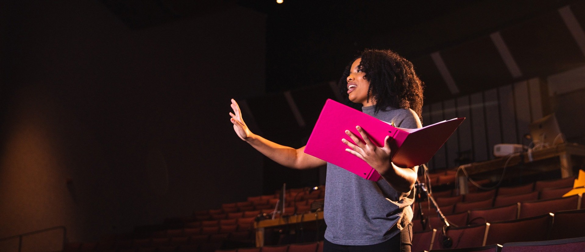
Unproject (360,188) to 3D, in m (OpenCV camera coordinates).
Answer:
(0.17, 0.16, 1.15)

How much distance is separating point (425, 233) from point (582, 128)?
574 centimetres

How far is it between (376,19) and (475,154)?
3.19m

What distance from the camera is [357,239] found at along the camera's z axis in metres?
1.10

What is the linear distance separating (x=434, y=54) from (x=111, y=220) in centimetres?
595

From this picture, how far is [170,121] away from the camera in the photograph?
8352 millimetres

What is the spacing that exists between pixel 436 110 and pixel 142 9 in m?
5.72

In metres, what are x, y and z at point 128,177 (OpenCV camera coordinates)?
(-2.66, 0.83, 7.41)

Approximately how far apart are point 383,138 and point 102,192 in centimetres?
674

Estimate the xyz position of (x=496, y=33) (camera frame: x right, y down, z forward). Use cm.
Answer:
(322, -146, 723)

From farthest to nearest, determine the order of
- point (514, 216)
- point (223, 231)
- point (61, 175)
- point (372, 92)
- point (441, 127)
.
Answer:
point (61, 175)
point (223, 231)
point (514, 216)
point (372, 92)
point (441, 127)

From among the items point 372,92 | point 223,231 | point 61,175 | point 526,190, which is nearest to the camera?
point 372,92

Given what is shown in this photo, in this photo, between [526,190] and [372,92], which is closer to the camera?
[372,92]

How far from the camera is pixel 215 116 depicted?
9.34 m

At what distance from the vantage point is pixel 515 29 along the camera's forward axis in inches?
278

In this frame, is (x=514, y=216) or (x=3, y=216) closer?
(x=514, y=216)

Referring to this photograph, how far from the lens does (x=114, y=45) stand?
737 centimetres

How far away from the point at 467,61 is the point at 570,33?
158cm

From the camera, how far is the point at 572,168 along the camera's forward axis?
13.7ft

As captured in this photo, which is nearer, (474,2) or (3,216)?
(3,216)

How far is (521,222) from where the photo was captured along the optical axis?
6.91 feet

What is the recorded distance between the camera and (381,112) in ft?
4.11

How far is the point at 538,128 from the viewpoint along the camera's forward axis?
4.44 metres
